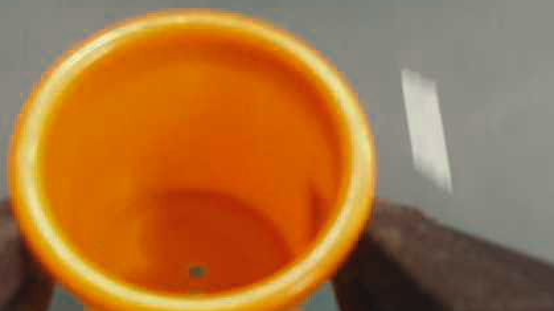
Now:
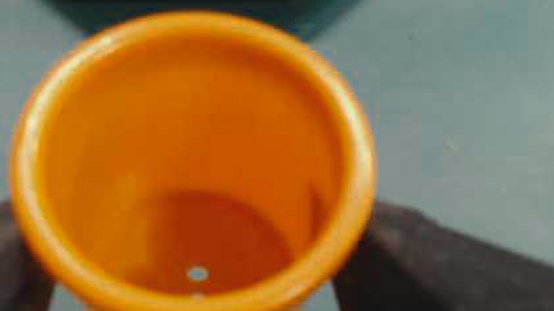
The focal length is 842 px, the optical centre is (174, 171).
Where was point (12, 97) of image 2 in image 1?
out of view
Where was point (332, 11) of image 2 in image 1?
out of view
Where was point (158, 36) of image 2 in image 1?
moved
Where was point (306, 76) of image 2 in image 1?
moved
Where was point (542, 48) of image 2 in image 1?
out of view
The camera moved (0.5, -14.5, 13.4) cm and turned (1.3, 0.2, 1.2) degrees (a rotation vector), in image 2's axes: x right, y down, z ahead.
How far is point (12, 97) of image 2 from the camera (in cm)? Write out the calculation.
Match in image 1: out of view, so can't triangulate
Depth ≈ 23.3 cm
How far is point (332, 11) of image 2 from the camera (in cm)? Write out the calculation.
Match in image 1: out of view, so can't triangulate
Depth ≈ 24.6 cm
